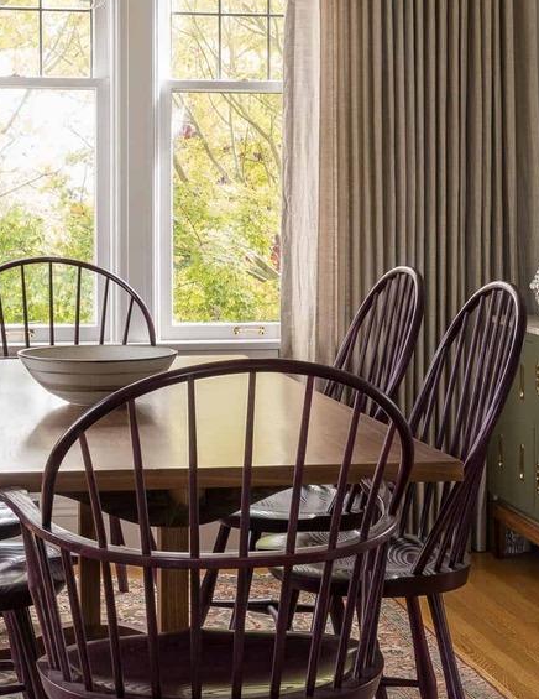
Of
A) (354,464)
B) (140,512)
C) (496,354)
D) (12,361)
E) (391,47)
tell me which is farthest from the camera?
(391,47)

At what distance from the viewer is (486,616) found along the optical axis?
426cm

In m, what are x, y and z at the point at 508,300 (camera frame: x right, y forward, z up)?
(0.50, 2.90, 0.10)

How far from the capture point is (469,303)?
9.95ft

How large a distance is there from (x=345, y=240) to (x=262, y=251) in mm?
359

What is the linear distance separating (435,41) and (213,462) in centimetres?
308

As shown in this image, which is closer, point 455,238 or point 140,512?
point 140,512

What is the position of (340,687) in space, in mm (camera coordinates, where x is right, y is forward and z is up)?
(106, 2072, -500)

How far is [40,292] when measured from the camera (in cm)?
508

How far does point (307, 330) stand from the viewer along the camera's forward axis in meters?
5.02

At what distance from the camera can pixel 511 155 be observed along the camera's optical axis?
5.05 meters

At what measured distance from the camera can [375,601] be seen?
214 centimetres

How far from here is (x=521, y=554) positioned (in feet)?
16.5

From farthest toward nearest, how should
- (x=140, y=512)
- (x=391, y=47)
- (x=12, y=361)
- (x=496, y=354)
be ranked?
(x=391, y=47) > (x=12, y=361) > (x=496, y=354) > (x=140, y=512)

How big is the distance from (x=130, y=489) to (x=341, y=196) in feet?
9.56

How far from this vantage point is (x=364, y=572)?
243 cm

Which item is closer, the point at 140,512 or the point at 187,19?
the point at 140,512

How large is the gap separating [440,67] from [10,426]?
2.78 m

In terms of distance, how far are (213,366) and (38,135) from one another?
3282mm

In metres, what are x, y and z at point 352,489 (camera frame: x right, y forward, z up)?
(0.19, 3.22, -0.32)

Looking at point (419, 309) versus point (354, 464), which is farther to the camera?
point (419, 309)

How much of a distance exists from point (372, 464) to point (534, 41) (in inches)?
123

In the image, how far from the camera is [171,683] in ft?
6.84
